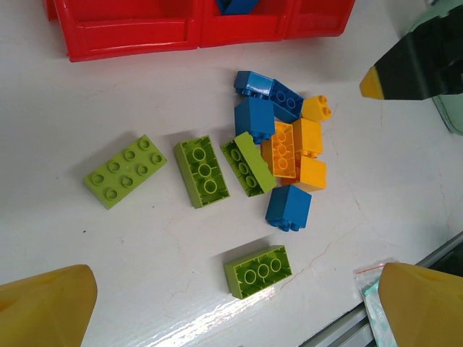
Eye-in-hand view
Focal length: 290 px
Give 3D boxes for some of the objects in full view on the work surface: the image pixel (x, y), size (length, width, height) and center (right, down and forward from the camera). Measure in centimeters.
green toy brick: [202, 176]; [6.3, 3.5, 2.4]; [-3.1, -0.1, 27.4] cm
green toy brick: [247, 275]; [6.7, 3.6, 2.3]; [2.6, 9.6, 28.5] cm
green toy brick: [244, 158]; [6.2, 2.1, 3.2]; [1.6, -0.7, 29.8] cm

